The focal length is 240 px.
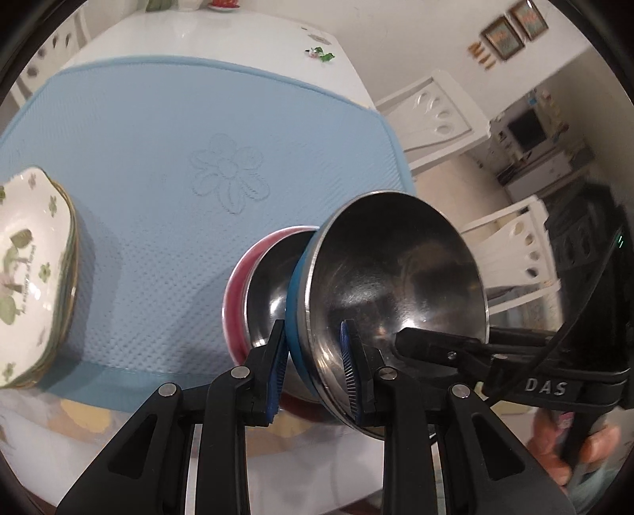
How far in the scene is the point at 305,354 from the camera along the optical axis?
0.280 feet

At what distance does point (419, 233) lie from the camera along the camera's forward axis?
13.6cm

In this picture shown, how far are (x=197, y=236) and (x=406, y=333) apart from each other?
7.33 inches

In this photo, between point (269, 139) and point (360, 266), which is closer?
point (360, 266)

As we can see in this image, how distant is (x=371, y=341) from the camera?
0.490ft

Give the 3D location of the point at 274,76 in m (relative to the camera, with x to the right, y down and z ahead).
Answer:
(-0.071, -0.331, 0.332)

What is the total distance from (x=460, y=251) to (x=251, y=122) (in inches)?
11.22

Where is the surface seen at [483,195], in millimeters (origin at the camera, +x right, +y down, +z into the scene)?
(2472, -1002, 2842)

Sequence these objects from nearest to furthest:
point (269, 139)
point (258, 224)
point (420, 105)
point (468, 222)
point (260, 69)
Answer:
point (258, 224)
point (269, 139)
point (260, 69)
point (420, 105)
point (468, 222)

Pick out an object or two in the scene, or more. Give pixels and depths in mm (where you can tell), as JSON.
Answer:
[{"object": "blue mat", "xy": [166, 158], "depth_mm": 208}, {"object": "white counter", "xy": [222, 35]}, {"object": "red bowl", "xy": [237, 293], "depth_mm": 131}]

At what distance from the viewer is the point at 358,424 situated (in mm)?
67

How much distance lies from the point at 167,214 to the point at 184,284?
70 millimetres

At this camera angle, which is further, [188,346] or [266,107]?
[266,107]

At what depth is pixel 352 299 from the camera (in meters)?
0.150

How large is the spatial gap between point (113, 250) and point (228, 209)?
0.119 metres

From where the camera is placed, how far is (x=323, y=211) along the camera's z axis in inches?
10.80

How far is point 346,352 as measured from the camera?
97 millimetres

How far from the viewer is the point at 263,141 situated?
27.1 centimetres
